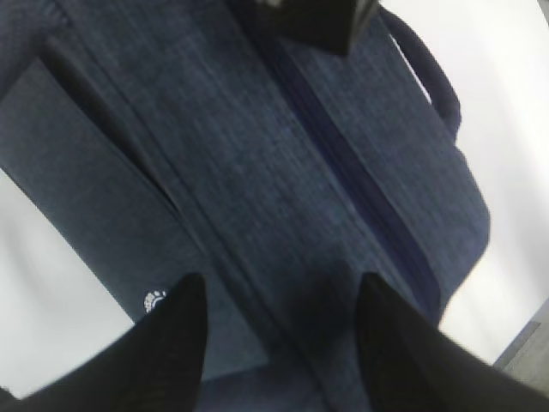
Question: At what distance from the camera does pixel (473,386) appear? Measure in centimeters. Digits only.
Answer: 7

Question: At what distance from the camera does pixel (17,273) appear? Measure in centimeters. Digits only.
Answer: 26

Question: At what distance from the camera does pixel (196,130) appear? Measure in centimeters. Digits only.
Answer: 11

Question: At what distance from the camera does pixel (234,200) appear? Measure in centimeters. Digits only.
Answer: 11

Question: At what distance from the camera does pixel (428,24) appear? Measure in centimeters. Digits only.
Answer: 44

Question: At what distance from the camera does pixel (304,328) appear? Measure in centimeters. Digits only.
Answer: 12

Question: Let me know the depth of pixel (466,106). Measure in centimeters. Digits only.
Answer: 46

